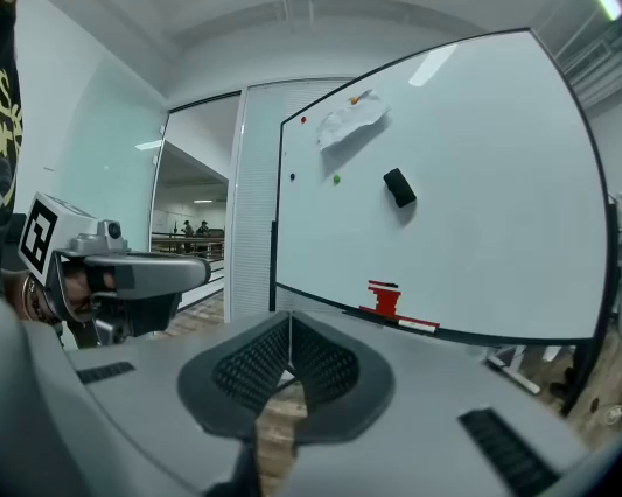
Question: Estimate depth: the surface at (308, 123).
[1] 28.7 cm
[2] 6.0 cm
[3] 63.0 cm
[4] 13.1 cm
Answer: 3

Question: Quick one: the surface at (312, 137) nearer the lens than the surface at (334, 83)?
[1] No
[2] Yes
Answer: 2

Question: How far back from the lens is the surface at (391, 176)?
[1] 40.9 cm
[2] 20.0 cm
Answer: 1

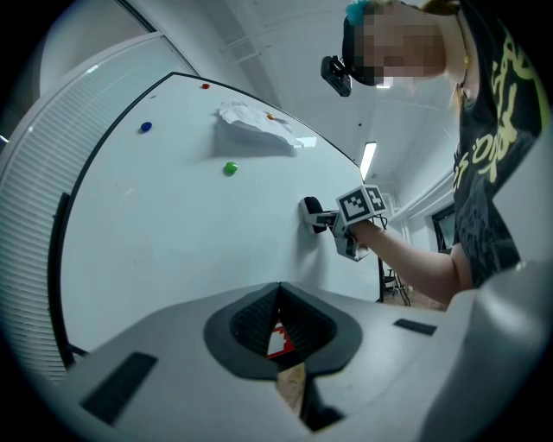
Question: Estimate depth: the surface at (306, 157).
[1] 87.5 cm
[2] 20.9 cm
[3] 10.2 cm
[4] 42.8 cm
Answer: 4

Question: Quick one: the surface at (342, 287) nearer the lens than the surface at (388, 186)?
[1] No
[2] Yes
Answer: 2

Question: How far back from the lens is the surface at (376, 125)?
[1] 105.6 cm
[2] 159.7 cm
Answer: 2

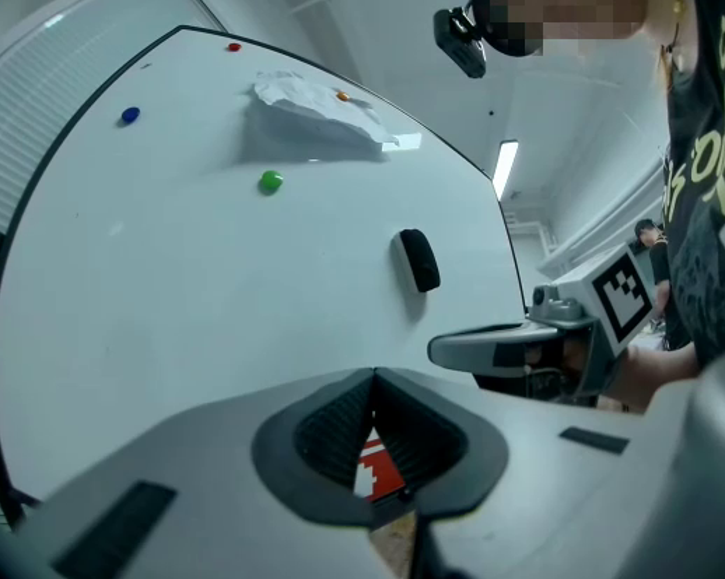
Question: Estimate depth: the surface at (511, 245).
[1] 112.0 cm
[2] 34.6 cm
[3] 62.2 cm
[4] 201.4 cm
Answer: 3

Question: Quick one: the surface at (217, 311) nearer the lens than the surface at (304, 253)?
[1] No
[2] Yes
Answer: 2

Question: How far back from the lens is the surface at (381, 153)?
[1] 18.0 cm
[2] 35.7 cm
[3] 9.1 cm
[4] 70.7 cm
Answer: 2

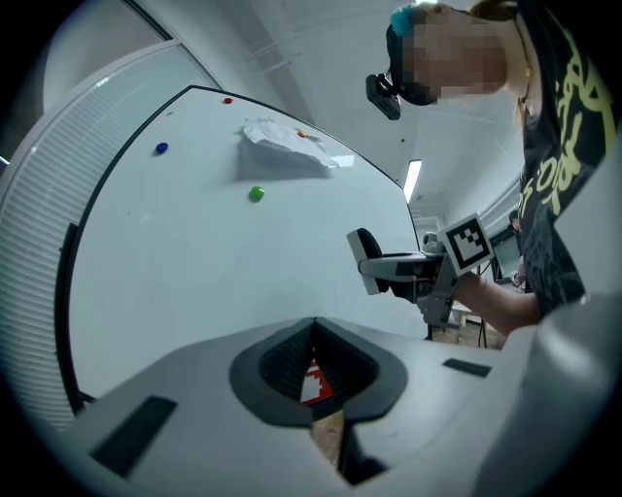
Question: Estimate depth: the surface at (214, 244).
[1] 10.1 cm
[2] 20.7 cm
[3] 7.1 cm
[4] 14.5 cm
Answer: 2

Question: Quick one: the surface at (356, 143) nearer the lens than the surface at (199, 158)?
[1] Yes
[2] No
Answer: 2

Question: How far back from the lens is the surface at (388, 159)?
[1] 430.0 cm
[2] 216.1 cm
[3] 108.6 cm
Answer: 2

